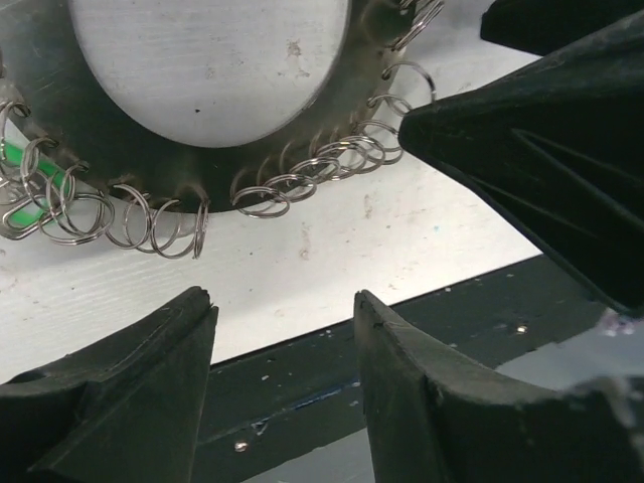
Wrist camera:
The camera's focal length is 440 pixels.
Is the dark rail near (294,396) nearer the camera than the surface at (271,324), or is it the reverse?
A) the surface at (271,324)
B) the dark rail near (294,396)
A) the surface at (271,324)
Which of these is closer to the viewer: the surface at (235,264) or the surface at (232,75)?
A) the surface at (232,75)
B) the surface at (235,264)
A) the surface at (232,75)
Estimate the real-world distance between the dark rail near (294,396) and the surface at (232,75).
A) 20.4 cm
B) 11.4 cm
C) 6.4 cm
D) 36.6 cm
A) 20.4 cm
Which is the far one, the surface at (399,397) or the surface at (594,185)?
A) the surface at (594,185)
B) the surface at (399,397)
A) the surface at (594,185)
